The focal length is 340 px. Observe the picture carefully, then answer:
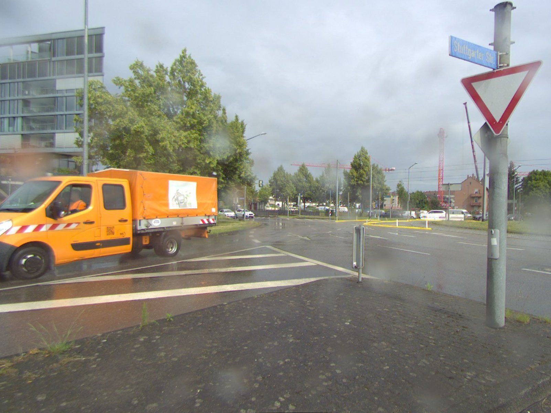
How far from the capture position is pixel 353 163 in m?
74.5

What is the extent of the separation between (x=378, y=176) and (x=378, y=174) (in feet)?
1.47

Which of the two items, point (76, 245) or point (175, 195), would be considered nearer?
point (76, 245)

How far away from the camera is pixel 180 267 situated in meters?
11.2

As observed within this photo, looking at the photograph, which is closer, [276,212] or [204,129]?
[204,129]

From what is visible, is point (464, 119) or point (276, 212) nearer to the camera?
point (464, 119)

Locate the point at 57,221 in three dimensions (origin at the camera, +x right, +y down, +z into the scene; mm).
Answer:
(-4834, 334, 7926)

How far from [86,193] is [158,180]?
209 cm

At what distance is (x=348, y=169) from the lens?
71728 millimetres

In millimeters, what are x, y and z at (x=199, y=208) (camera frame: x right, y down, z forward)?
(-2542, 65, 11592)

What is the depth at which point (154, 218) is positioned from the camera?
10078 mm

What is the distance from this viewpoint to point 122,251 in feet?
30.5

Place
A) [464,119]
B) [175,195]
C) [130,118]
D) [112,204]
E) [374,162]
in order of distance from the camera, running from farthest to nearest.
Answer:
[374,162]
[130,118]
[175,195]
[112,204]
[464,119]

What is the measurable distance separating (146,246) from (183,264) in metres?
1.73

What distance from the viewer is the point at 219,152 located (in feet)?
87.3

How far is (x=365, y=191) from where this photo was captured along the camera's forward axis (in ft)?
243

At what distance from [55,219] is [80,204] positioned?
64 centimetres

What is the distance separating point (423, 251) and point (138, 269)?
8.51 metres

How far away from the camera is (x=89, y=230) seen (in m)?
8.47

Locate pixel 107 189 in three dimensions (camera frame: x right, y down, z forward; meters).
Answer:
(-4.24, -0.42, 8.94)

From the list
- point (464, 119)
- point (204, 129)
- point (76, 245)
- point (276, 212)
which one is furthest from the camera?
point (276, 212)

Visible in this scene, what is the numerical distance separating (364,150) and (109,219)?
70.8m

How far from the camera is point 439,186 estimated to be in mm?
36117
